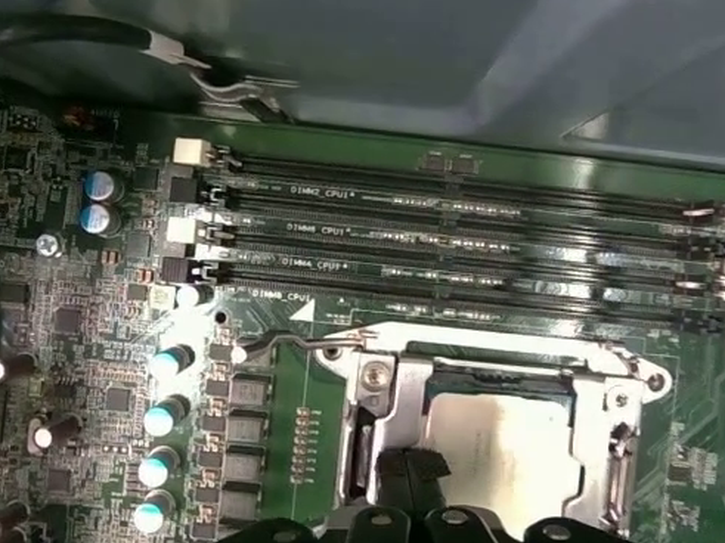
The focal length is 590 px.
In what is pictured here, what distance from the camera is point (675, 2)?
77 millimetres

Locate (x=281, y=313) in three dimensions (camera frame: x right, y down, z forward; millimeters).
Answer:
(-23, 12, 167)

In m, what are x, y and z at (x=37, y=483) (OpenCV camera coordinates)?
(-0.092, 0.060, 0.167)

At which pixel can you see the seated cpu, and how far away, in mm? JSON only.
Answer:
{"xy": [505, 444], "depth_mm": 161}

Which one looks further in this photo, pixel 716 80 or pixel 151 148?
pixel 151 148

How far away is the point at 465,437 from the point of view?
16.1 cm

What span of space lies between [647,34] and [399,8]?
0.128 feet

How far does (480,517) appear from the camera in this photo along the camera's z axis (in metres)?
0.12

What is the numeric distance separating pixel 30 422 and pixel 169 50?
0.11 meters

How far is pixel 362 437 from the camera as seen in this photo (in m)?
0.16

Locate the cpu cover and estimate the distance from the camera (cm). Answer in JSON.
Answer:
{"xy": [392, 400], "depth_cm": 16.3}

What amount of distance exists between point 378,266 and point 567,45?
8.4 centimetres

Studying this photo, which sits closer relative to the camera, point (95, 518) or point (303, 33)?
point (303, 33)

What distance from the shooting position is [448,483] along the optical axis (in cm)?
16.2

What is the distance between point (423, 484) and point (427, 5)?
4.08 inches

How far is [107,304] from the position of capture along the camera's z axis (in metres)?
0.17

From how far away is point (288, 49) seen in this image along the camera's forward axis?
0.12m

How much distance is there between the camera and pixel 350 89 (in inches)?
5.71
